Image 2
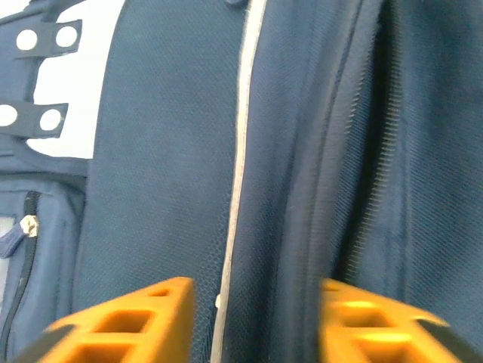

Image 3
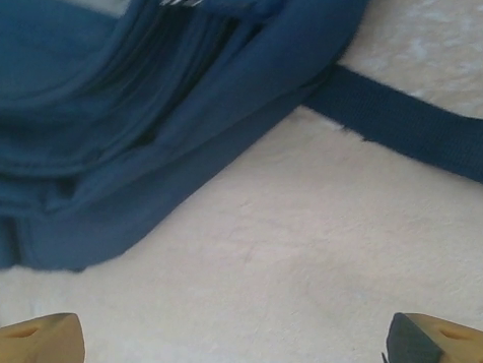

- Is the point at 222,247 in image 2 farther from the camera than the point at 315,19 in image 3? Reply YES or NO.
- NO
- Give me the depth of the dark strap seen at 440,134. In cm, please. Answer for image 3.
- 16.3 cm
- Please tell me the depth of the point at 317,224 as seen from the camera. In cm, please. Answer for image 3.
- 17.8 cm
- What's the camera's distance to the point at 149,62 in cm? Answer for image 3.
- 15.5 cm
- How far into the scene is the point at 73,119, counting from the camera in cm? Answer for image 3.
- 16.4 cm
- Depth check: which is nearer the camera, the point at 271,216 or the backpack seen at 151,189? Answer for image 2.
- The point at 271,216
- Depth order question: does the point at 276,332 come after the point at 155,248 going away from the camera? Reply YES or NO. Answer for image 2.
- NO
